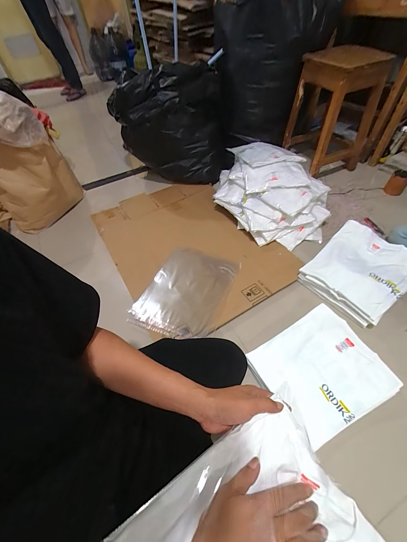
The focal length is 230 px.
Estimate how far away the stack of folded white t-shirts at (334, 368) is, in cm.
69.9
